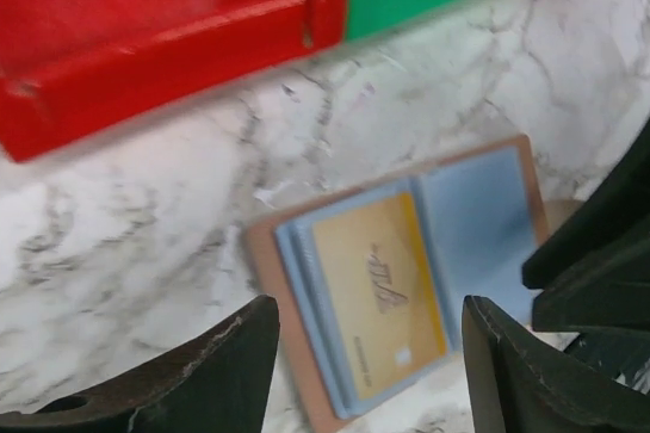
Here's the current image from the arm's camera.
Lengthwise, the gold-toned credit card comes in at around 8.5 cm.
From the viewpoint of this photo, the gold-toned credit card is 23.4 cm away.
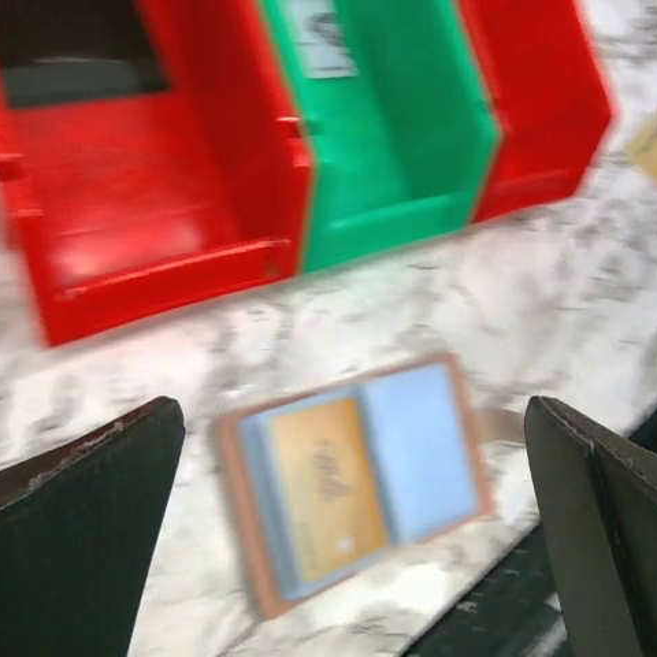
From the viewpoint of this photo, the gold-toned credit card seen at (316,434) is 31.3 cm away.
